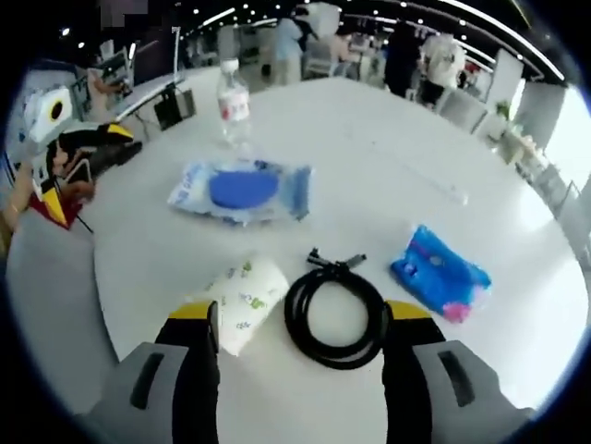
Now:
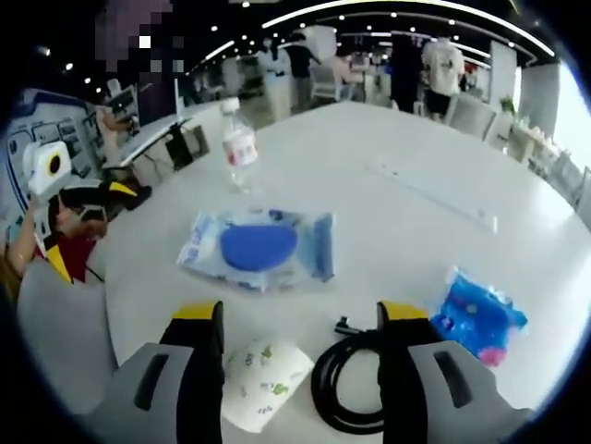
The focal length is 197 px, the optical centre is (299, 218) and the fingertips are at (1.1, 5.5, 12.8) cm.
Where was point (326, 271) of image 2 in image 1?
[302, 209]
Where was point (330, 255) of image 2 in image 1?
[306, 197]
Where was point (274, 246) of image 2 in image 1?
[257, 189]
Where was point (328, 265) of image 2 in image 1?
[304, 205]
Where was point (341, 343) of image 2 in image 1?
[312, 273]
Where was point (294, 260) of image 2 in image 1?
[274, 201]
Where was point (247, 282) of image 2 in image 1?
[230, 217]
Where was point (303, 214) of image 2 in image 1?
[286, 165]
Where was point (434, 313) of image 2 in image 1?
[397, 257]
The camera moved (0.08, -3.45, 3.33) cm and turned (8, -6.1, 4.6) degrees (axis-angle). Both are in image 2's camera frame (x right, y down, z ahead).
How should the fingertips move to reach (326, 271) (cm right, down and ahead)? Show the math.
Match in image 1: (302, 209)
Lens distortion: too large to triangulate
Depth by eye ≈ 20.2 cm
Right of the camera ≈ 2.9 cm
Down from the camera ≈ 5.6 cm
From the fingertips = (right, down, depth) - fingertips = (2.9, 5.6, 20.2) - (1.1, 5.5, 12.8) = (1.8, 0.1, 7.4) cm
Between the fingers? no
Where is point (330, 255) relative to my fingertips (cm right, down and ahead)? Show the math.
Match in image 1: (306, 197)
Lens distortion: small
With the camera's turn undone = (306, 197) rotated by (-8, 6.1, -4.6) degrees = (326, 223)
Parallax in y = 223 - 255 = -32 px
Pixels from centre = 223 - 218 = 5 px
Depth = (focal length × move down - pixels from centre × move ahead) / parallax = (197 × (-3.45) - 5 × 3.33) / (-32) = (-679.65 - 16.65) / (-32) = -696.3 / (-32) = 21.8 cm
Right of the camera = (x - centre x) × depth / focal length = (330 - 299) × 21.8 / 197 = 3.4 cm
Down from the camera = (y - centre y) × depth / focal length = (255 - 218) × 21.8 / 197 = 4.1 cm
From the fingertips = (right, down, depth) - fingertips = (3.4, 4.1, 21.8) - (1.1, 5.5, 12.8) = (2.3, -1.4, 9.0) cm
Between the fingers? no
